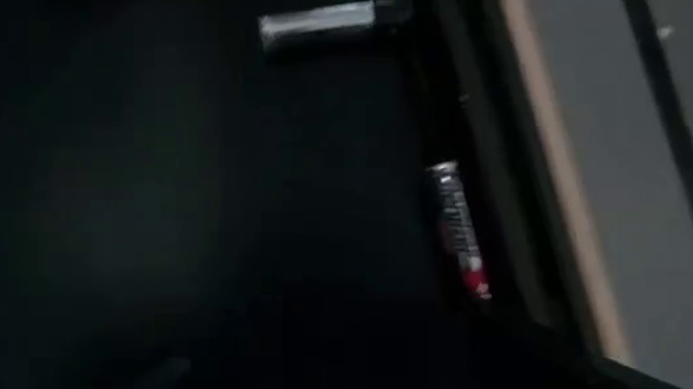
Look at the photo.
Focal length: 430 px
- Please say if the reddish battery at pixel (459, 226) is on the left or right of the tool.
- right
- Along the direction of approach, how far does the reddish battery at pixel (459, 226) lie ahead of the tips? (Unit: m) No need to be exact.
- 0.02 m
